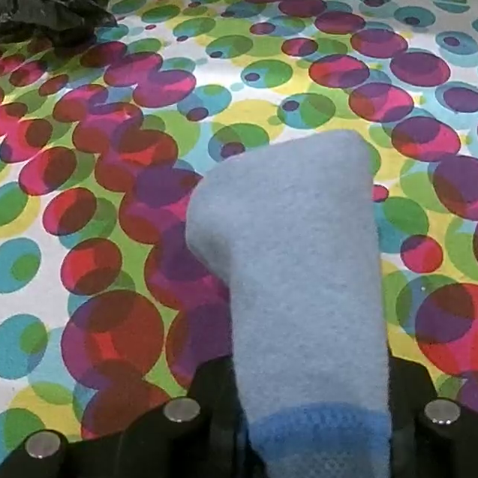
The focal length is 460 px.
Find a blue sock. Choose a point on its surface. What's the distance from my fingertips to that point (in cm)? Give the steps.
Where the fingertips would meet: pixel (311, 327), depth ≈ 12.9 cm
Blue sock: pixel (302, 283), depth ≈ 8.4 cm
Forward = object depth − fingertip depth = 8.4 − 12.9 = -4.5 cm
Right of the fingertips ≈ -0.2 cm
Down from the fingertips ≈ -2.1 cm
Distance = √(forward² + right² + down²) = √((-4.5)² + (-0.2)² + (-2.1)²) = 5.0 cm
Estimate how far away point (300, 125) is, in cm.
18.9
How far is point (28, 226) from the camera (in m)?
0.157
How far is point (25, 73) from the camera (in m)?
0.225
